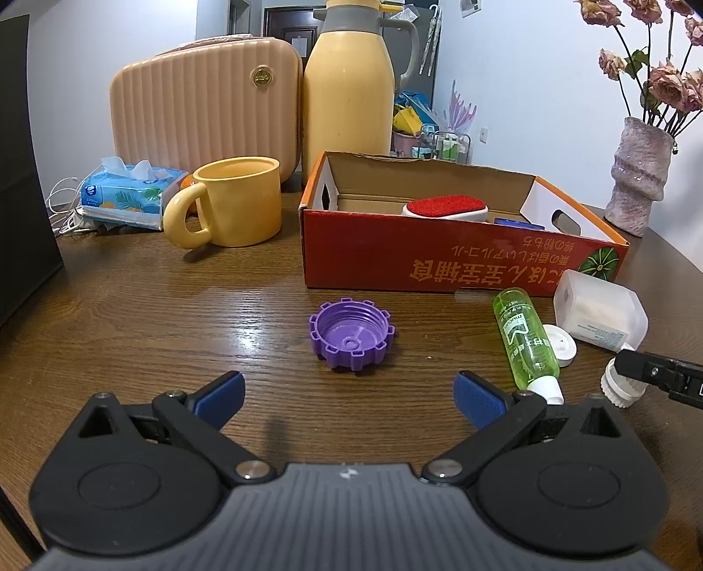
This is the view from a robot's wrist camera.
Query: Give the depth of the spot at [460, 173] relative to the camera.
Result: 429 mm
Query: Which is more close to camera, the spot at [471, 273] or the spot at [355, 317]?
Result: The spot at [355, 317]
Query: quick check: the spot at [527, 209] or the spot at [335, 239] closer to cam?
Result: The spot at [335, 239]
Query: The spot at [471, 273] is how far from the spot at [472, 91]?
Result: 2057 mm
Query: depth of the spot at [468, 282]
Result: 271 mm
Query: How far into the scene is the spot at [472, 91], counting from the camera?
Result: 1718 mm
